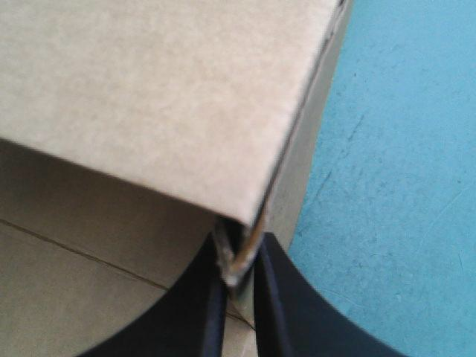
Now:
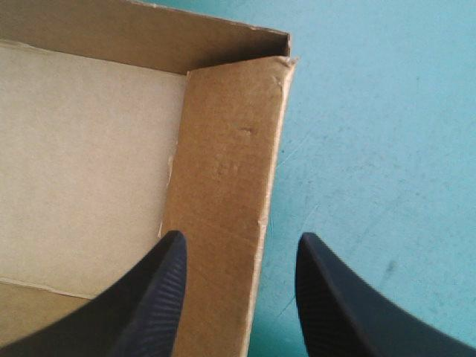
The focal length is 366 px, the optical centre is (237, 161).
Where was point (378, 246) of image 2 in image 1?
out of view
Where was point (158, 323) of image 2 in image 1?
on the gripper
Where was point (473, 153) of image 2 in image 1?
out of view
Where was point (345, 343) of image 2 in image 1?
on the gripper
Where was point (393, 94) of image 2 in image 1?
out of view
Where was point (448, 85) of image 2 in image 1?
out of view
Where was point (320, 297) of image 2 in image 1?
on the gripper
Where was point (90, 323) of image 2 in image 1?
on the gripper
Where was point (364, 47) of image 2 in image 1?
out of view
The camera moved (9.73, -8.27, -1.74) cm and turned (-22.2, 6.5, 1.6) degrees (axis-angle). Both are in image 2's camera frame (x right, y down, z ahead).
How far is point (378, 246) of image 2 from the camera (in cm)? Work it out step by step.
Match in image 1: out of view, so can't triangulate
Depth by eye ≈ 27.8 cm
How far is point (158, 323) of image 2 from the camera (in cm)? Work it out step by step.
Match in image 1: it moves with the camera, so can't triangulate
Depth by eye ≈ 8.7 cm
